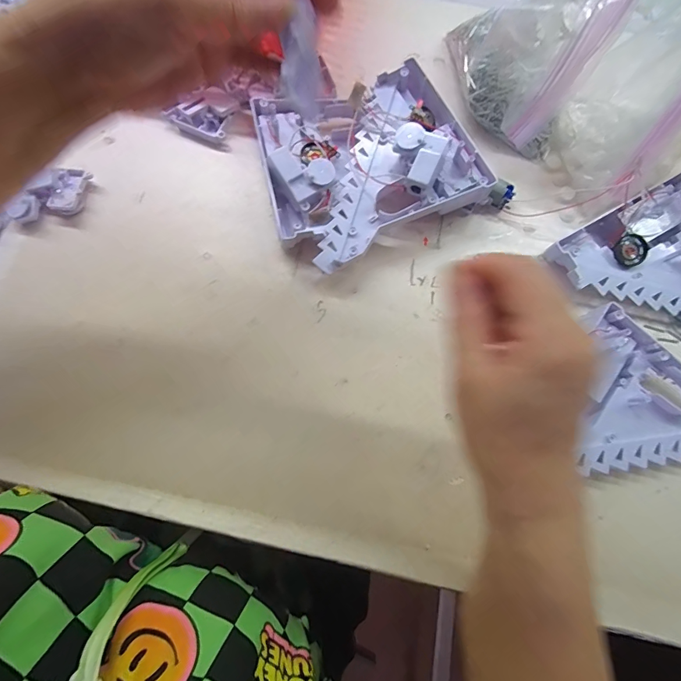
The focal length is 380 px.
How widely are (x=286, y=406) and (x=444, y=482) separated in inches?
5.29

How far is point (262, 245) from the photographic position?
1.099ft

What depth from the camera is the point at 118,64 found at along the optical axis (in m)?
0.169

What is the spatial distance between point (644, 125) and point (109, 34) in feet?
1.230

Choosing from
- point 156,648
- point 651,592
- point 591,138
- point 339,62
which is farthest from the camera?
point 339,62

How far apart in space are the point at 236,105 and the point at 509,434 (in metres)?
0.367

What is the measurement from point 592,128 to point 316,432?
348mm

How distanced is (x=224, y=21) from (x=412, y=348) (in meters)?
0.237

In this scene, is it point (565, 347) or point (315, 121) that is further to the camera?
point (315, 121)

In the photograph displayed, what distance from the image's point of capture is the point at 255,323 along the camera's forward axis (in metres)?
0.319

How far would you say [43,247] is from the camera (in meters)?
0.333

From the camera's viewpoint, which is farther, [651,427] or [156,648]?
[651,427]

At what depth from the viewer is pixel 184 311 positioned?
1.050 ft

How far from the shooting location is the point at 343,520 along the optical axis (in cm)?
28.3

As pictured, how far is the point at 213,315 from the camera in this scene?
32.0cm

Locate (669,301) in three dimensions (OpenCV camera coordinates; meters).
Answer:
(0.268, -0.032, 0.308)

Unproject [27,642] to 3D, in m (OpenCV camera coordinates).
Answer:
(-0.160, 0.154, 0.194)

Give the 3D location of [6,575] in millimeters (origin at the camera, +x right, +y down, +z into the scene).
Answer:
(-174, 122, 196)

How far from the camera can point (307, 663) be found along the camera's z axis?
262 mm

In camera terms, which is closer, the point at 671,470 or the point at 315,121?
the point at 671,470

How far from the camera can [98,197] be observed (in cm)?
34.4

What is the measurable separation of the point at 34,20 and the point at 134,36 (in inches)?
1.49

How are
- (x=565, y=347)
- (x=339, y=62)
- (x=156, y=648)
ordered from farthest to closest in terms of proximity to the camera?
1. (x=339, y=62)
2. (x=156, y=648)
3. (x=565, y=347)
